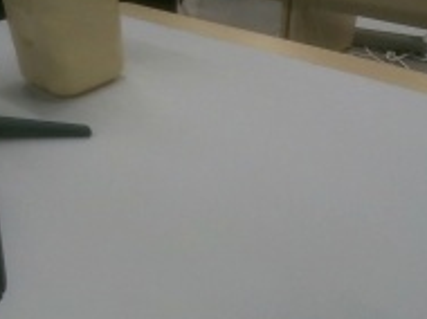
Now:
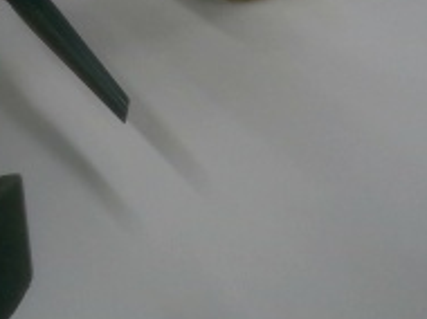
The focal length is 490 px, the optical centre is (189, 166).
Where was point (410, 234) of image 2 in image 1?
[206, 257]
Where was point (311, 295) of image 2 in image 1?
[130, 317]
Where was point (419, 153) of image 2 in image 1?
[213, 196]
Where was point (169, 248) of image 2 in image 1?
[13, 305]
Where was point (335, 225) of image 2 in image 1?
[149, 261]
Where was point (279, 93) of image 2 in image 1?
[104, 167]
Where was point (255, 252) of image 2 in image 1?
[85, 294]
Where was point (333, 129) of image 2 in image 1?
[148, 188]
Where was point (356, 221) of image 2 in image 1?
[165, 255]
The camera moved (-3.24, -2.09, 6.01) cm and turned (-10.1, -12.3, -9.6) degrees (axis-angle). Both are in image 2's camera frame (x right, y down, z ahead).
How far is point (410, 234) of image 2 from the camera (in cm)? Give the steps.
Match in image 1: (206, 257)
Lens distortion: small
With the camera's turn undone = (206, 257) rotated by (10.1, 12.3, 9.6) degrees = (304, 181)
Disparity in x = 304 - 410 = -106 px
Pixels from centre = 304 - 189 = 115 px
Depth = (focal length * move right - pixels from centre * move ahead) / disparity = (490 * (-3.24) - 115 * 6.01) / (-106) = (-1587.6 - 691.15) / (-106) = -2278.75 / (-106) = 21.5 cm
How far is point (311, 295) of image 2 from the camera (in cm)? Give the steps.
Match in image 1: (130, 317)
Lens distortion: small
With the camera's turn undone = (130, 317) rotated by (10.1, 12.3, 9.6) degrees = (219, 223)
Disparity in x = 219 - 311 = -92 px
Pixels from centre = 219 - 189 = 30 px
Depth = (focal length * move right - pixels from centre * move ahead) / disparity = (490 * (-3.24) - 30 * 6.01) / (-92) = (-1587.6 - 180.3) / (-92) = -1767.9 / (-92) = 19.2 cm
